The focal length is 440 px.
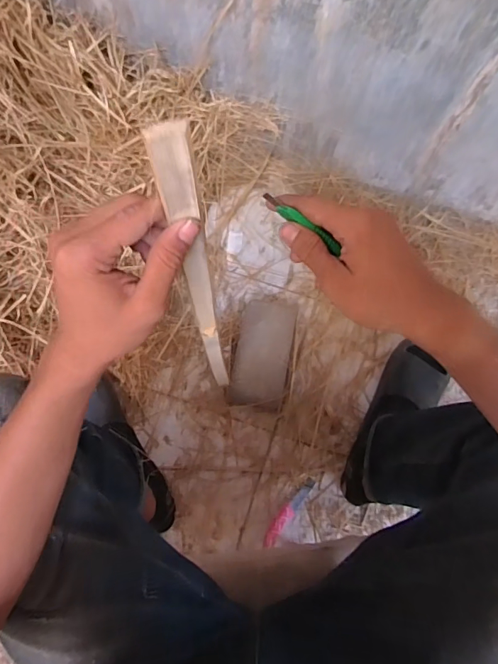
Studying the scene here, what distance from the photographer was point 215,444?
87.8cm

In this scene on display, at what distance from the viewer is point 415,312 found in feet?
1.083

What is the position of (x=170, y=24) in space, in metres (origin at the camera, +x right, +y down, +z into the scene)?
(-0.140, -0.550, 0.788)

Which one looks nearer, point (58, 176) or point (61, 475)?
point (61, 475)

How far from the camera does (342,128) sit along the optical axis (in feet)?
2.911

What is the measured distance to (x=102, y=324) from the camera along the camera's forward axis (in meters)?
0.290

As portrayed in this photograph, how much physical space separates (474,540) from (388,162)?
0.766 m

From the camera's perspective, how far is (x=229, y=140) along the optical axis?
958 millimetres

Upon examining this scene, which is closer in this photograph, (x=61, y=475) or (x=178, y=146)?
(x=178, y=146)

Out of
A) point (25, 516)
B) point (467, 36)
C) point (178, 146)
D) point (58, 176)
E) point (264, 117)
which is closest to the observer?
point (178, 146)

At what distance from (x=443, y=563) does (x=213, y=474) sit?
1.669 ft

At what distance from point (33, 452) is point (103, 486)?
0.735ft

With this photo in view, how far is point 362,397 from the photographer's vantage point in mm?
907

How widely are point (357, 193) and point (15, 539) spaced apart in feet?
3.035

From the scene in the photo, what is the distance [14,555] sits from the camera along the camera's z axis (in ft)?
1.083

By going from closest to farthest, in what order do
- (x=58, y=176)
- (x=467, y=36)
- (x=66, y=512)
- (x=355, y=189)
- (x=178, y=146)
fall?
(x=178, y=146) → (x=66, y=512) → (x=467, y=36) → (x=58, y=176) → (x=355, y=189)

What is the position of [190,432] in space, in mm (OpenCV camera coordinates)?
(-118, 202, 886)

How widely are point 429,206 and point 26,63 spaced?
826mm

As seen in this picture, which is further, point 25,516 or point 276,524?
point 276,524

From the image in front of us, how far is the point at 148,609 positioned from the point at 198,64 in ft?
2.941

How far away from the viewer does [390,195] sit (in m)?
0.996

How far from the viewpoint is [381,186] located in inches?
39.31

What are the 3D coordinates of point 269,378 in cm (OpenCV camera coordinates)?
(3.9, 8.9, 84.8)
